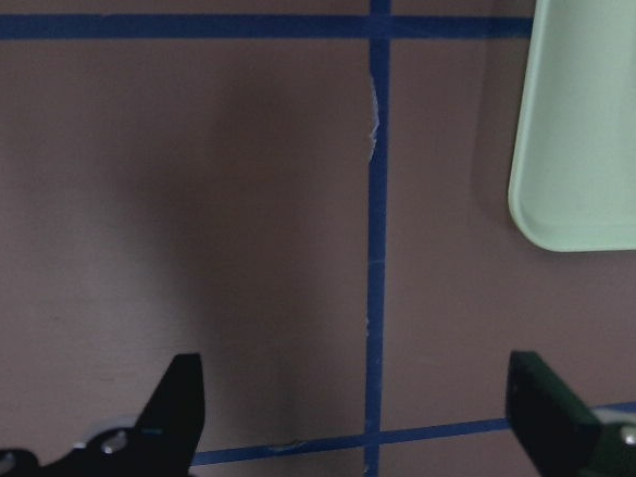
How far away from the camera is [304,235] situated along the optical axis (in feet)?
0.857

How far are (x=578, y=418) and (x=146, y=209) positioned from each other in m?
0.201

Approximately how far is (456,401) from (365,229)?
13.1cm

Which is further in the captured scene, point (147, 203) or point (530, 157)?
point (530, 157)

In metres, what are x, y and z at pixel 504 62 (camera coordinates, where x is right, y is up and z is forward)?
(0.090, 0.085, 0.246)

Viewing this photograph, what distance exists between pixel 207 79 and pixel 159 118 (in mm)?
28

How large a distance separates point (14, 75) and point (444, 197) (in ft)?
0.678

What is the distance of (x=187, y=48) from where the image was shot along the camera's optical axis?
0.729ft

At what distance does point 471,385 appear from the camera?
312 mm

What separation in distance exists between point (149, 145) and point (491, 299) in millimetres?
202

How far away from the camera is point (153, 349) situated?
270 mm

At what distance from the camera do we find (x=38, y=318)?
10.03 inches

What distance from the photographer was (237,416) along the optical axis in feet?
0.964

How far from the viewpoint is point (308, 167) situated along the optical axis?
0.249 meters

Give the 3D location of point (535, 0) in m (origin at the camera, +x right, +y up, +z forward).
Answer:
(0.102, 0.111, 0.238)

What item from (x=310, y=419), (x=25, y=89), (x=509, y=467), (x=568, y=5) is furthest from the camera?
(x=509, y=467)

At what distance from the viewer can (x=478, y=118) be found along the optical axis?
254 mm

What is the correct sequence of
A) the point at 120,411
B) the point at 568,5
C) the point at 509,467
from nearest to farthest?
1. the point at 568,5
2. the point at 120,411
3. the point at 509,467

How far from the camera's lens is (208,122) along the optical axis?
0.234 metres

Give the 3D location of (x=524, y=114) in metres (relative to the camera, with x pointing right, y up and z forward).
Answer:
(0.102, 0.061, 0.250)

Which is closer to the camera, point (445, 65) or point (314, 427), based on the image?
point (445, 65)

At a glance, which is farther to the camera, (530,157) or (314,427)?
(314,427)

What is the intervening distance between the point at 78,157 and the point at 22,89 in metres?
0.035
